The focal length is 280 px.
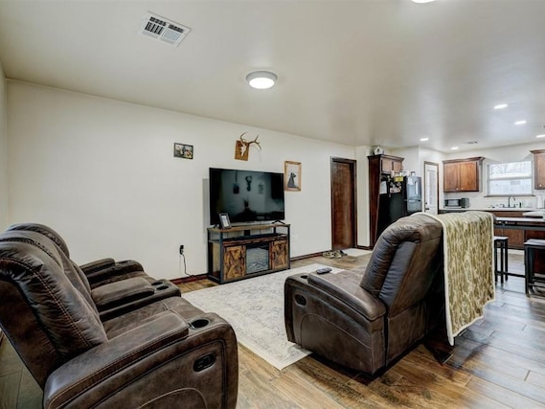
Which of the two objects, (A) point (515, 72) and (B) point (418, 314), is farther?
(A) point (515, 72)

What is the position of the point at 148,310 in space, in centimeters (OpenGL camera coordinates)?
(-80, -69, -185)

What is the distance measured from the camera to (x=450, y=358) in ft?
6.90

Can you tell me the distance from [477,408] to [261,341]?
1.47 meters

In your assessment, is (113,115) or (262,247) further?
(262,247)

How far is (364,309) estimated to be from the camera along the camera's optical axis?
173 centimetres

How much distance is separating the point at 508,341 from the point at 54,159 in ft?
15.6

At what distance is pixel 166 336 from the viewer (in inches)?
45.2

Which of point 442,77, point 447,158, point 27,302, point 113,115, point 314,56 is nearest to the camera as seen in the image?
point 27,302

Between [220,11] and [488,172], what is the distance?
8.12 m

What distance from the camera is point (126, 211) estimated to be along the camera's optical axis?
12.0ft

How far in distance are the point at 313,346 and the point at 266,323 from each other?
0.74 m

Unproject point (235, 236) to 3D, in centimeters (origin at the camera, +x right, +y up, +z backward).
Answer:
(-60, -51, -461)

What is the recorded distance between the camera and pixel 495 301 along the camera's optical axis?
324 cm

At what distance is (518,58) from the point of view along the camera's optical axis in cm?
262

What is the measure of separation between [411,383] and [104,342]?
5.95 ft

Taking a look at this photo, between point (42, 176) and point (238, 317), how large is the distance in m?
2.64

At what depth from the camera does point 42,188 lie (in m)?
3.13

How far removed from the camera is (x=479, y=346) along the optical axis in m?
2.28

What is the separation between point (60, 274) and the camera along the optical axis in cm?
107

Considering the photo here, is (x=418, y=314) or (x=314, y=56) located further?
(x=314, y=56)

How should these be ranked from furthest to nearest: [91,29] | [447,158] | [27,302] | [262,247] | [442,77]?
[447,158] > [262,247] > [442,77] > [91,29] > [27,302]

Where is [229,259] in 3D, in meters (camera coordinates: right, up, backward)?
(-0.62, -0.79, -4.11)
